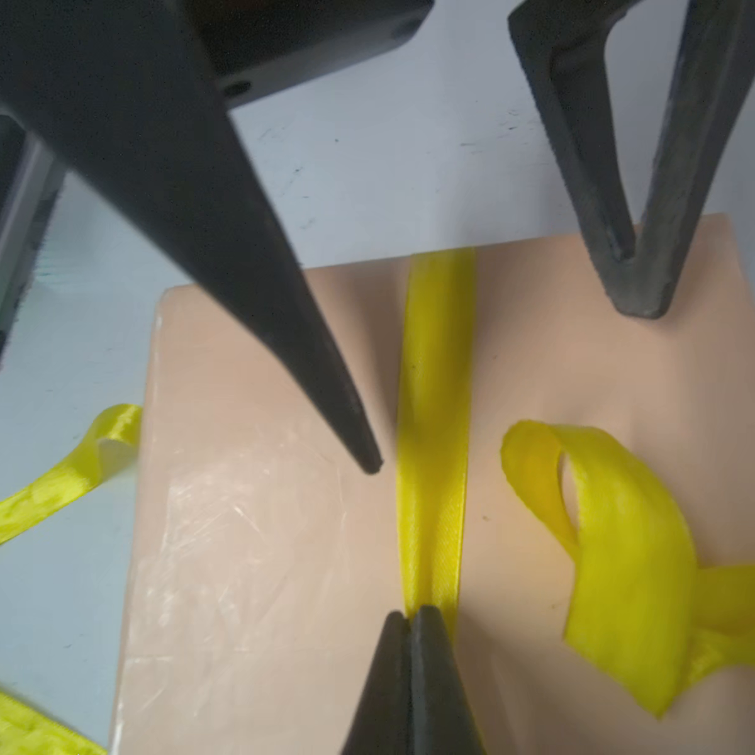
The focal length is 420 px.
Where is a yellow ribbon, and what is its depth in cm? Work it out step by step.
Pixel: (433, 418)
Edge pixels: (396, 440), (468, 444)
Apparent size = sqrt((468 - 396)^2 + (444 - 440)^2) = 72 px
Physical size: about 1.8 cm
Depth = focal length * physical size / apparent size = 420 * 1.8 / 72 = 10.5 cm
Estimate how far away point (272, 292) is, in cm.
6.3
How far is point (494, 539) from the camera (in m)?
0.098
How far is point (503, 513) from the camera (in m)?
0.100
